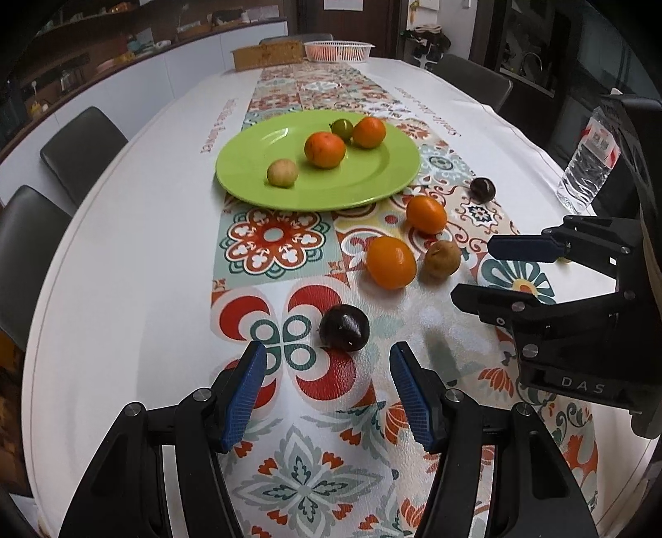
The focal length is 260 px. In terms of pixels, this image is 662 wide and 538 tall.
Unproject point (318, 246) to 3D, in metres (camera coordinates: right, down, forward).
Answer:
(-0.007, -0.027, 0.194)

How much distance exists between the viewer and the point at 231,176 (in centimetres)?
22.0

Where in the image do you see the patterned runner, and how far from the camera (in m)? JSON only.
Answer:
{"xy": [290, 476], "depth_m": 0.111}

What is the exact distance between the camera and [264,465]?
11.4cm

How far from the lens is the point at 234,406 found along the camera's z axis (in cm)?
7.6

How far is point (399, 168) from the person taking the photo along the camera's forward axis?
22.6cm

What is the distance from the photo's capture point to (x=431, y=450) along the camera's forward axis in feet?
0.203

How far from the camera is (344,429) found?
0.126 m

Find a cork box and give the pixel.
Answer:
(267, 55)

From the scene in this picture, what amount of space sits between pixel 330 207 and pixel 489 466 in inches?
8.54

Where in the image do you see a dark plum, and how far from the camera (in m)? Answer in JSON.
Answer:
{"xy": [344, 327], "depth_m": 0.137}

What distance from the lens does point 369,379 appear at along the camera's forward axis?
0.142 metres

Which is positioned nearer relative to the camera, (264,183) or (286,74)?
(264,183)

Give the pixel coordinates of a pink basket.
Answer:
[339, 51]

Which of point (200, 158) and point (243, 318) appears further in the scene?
point (200, 158)

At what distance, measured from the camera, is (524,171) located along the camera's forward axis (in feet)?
0.927

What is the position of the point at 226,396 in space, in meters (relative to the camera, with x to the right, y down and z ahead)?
(-0.035, 0.040, 0.077)

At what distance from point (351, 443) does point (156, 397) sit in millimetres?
131

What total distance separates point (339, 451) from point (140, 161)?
47.6 cm

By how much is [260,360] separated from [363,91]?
54.6 cm

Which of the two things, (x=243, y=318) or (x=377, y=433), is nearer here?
(x=377, y=433)

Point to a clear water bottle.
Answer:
(588,166)
